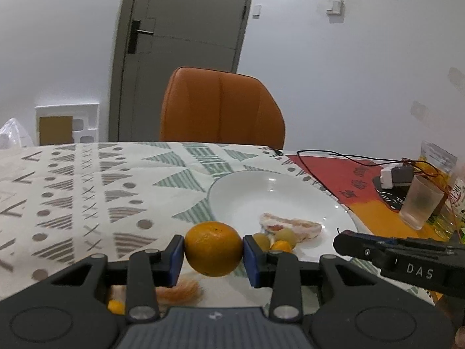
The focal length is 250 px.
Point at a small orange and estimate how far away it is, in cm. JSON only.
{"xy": [212, 245], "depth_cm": 13.4}
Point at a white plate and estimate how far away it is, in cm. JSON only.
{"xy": [240, 196], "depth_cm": 34.7}
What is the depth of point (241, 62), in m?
1.643
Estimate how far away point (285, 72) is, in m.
1.247
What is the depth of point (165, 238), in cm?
26.9
